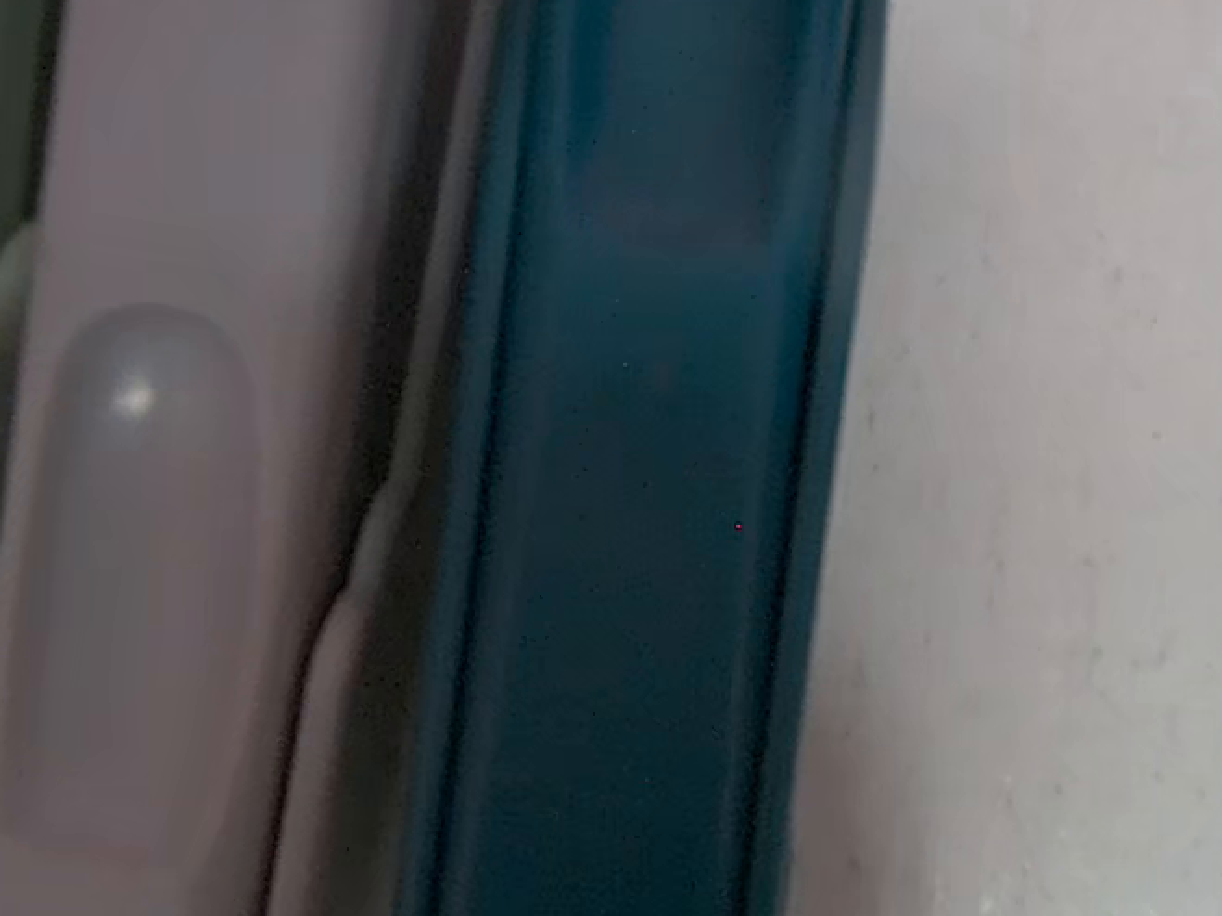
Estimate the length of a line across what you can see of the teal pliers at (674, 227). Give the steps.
Real size: about 2.5 cm
Edges: (474, 202), (862, 251)
Apparent size = sqrt((862 - 474)^2 + (251 - 202)^2) = 391 px
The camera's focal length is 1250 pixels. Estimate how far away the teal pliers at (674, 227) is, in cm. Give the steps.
Depth = focal length * real size / apparent size = 1250 * 2.5 / 391 = 8.0 cm
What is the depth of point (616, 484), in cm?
8.1
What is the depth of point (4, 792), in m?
0.082
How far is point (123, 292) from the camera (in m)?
0.078
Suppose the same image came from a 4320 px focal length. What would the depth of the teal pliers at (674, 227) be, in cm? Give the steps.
Depth = focal length * real size / apparent size = 4320 * 2.5 / 391 = 27.6 cm
